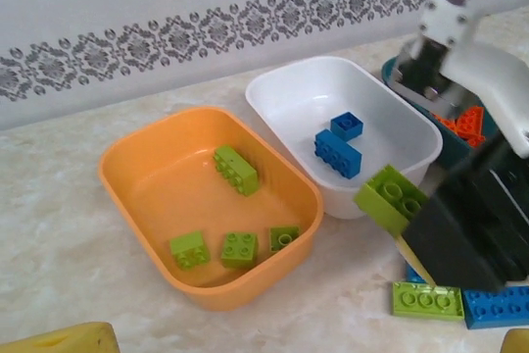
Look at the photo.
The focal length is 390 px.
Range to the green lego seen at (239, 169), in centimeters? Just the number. 44.4
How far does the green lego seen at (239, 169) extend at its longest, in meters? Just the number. 0.071
